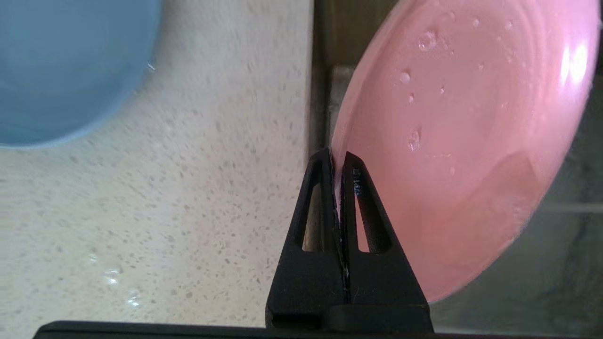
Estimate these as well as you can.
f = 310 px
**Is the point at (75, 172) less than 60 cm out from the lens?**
yes

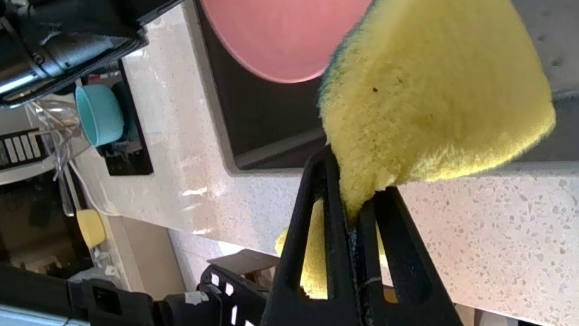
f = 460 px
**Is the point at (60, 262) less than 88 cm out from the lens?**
no

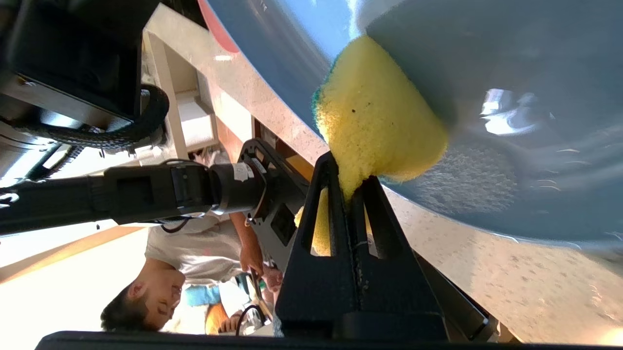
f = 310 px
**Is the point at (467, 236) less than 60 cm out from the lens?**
yes

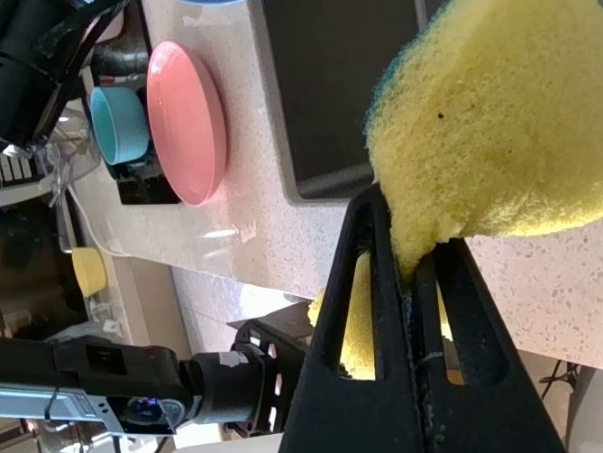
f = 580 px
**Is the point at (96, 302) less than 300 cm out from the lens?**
yes

